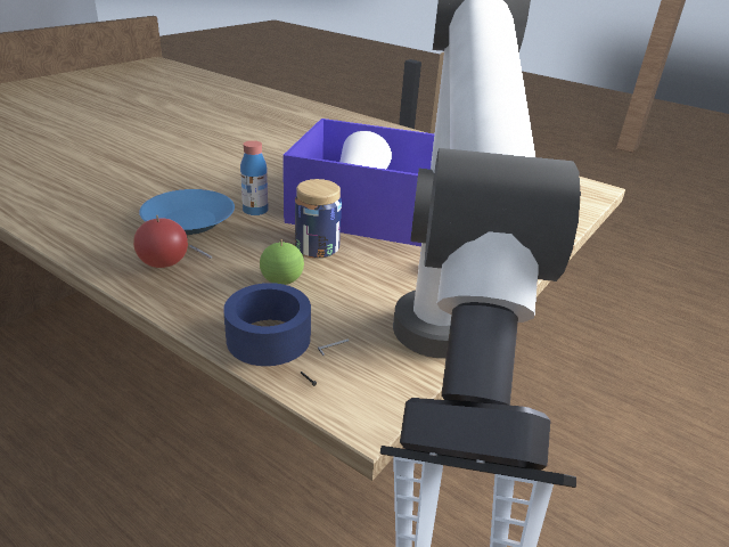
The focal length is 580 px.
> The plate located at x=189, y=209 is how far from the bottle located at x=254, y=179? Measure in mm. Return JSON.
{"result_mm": 129}
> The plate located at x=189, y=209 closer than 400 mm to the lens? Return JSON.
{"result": false}
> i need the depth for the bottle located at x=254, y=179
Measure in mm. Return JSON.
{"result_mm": 963}
